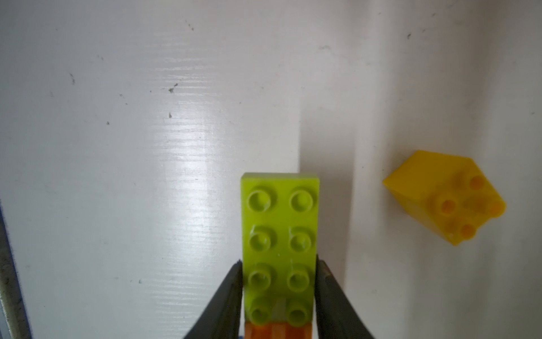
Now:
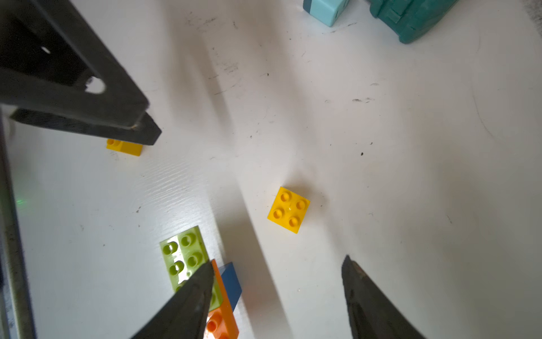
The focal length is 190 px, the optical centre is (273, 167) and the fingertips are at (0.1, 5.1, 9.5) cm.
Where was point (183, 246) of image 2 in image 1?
[292, 210]
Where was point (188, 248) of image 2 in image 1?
[301, 218]
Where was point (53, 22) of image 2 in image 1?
out of view
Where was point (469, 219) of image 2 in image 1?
out of view
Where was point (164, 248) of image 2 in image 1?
[251, 196]
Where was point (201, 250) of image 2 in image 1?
[314, 230]
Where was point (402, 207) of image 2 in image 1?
out of view
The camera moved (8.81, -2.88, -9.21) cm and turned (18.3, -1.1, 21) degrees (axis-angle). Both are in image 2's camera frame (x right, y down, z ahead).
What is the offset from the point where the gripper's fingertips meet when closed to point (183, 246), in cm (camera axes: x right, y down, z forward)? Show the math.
Match in image 1: (292, 210)
Lens distortion: small
With the camera's turn undone = (292, 210) rotated by (-18.3, 1.1, -21) degrees = (326, 268)
Shift in x = 326 − 183 = 143 px
Pixels from centre = 326 − 273 = 53 px
Depth = (focal length × move right − pixels from centre × move ahead) ÷ shift = (190 × 8.81 − 53 × (-9.21)) ÷ 143 = (1673.9 − (-488.13)) ÷ 143 = 2162.03 ÷ 143 = 15.1 cm
Right of the camera ≈ -7.2 cm
Down from the camera ≈ 5.9 cm
Offset = (right, down, depth) − fingertips = (-7.2, 5.9, 15.1) − (0.1, 5.1, 9.5) = (-7.3, 0.8, 5.6) cm
Is that point where the fingertips would close? no
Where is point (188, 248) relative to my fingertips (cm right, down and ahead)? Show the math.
Match in image 1: (301, 218)
Lens distortion: small
With the camera's turn undone = (301, 218) rotated by (-18.3, 1.1, -21) degrees = (340, 273)
Shift in x = 340 − 188 = 152 px
Pixels from centre = 340 − 273 = 67 px
Depth = (focal length × move right − pixels from centre × move ahead) ÷ shift = (190 × 8.81 − 67 × (-9.21)) ÷ 152 = (1673.9 − (-617.07)) ÷ 152 = 2290.97 ÷ 152 = 15.1 cm
Right of the camera ≈ -6.8 cm
Down from the camera ≈ 6.0 cm
Offset = (right, down, depth) − fingertips = (-6.8, 6.0, 15.1) − (0.1, 5.1, 9.5) = (-6.9, 0.9, 5.6) cm
Is that point where the fingertips would close? no
